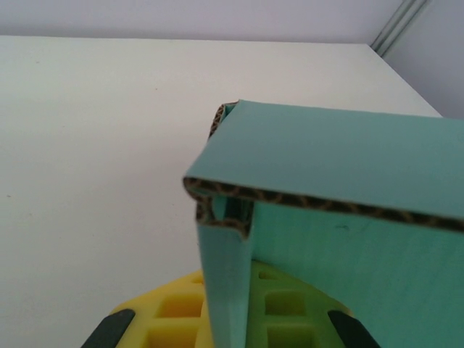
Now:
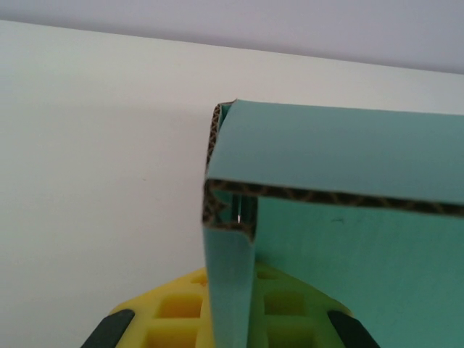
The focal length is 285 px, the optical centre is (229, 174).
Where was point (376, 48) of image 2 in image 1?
[247, 25]
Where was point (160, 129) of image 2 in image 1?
[20, 137]
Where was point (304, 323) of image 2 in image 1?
on the gripper
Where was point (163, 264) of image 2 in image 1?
[43, 284]
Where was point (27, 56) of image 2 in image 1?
out of view
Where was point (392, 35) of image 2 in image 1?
[257, 11]
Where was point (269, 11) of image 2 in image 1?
out of view
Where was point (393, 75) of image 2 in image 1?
[267, 48]
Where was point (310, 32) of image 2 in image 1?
[179, 15]
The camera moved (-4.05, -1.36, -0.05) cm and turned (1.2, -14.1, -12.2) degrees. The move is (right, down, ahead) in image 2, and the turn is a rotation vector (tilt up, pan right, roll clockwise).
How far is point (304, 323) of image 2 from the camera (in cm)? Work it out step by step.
Same point in image 1: it moves with the camera, so can't triangulate
Depth ≈ 5.9 cm
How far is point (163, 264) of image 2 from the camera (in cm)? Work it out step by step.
Same point in image 1: (43, 284)
Lens distortion: small
With the camera's turn undone = (43, 284) rotated by (-1.2, 14.1, 12.2) degrees = (113, 247)
Disparity in x = 113 - 163 = -50 px
Pixels from centre = 113 - 229 = -116 px
Depth = (focal length × move right - pixels from centre × move ahead) / disparity = (285 × (-4.05) - (-116) × (-0.05)) / (-50) = (-1154.25 - 5.8) / (-50) = -1160.05 / (-50) = 23.2 cm
